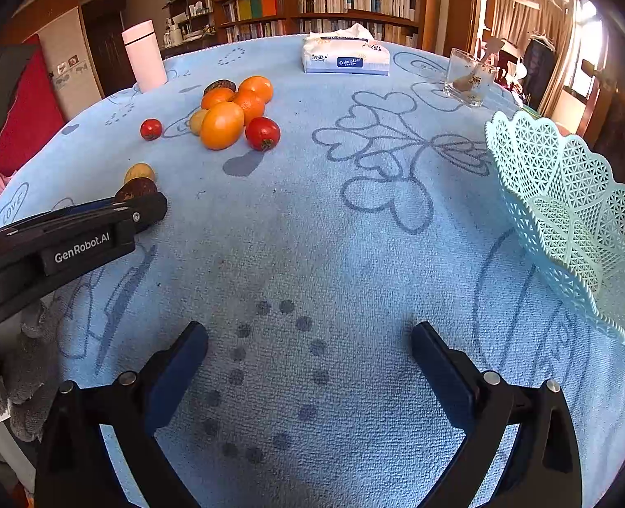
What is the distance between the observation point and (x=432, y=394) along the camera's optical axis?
0.295 ft

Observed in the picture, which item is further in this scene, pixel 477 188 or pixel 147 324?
pixel 477 188

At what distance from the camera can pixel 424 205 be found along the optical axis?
151 mm

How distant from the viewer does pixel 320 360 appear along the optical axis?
0.103 metres

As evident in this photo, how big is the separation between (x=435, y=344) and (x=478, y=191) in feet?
0.451

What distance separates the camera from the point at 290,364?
0.102m

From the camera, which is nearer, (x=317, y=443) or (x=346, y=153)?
(x=317, y=443)

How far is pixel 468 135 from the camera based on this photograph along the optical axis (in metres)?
0.207

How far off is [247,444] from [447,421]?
8.6cm

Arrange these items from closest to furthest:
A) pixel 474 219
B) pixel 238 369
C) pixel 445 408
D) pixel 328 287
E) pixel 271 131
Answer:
pixel 445 408 < pixel 238 369 < pixel 328 287 < pixel 474 219 < pixel 271 131

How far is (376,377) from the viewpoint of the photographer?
9.7 centimetres

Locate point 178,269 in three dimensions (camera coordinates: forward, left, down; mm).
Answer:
(130, 77, 9)

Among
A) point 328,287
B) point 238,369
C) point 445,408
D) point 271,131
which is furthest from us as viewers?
point 271,131

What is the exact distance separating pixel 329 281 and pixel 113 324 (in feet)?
0.409

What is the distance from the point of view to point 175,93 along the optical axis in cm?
28.9

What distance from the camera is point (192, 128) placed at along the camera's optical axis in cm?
20.4

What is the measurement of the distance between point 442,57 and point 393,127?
1.209 feet

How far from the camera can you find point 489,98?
0.276 meters

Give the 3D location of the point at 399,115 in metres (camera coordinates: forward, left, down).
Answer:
(0.217, -0.089, -0.139)

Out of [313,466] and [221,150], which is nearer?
[313,466]

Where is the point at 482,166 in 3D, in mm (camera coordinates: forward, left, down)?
(179, -151, -77)

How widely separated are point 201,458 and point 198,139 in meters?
0.247

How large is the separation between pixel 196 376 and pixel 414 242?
133mm
